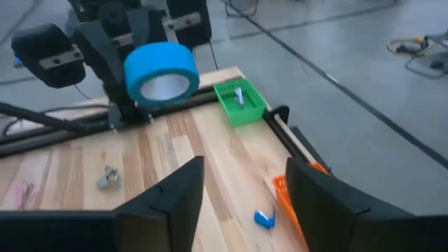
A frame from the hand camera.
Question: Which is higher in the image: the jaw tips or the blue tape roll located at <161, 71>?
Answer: the blue tape roll located at <161, 71>

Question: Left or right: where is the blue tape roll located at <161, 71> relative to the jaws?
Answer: left

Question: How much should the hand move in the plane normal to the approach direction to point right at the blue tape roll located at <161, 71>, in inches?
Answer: 2.3 in to the left; 1.4 in up

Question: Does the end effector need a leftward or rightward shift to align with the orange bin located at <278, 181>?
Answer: right

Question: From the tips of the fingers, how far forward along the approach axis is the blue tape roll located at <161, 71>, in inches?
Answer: approximately 3.1 in

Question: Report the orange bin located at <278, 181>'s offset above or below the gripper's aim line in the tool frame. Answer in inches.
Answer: 8.3 in down

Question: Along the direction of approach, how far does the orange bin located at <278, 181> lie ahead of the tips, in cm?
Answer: approximately 29.7 cm

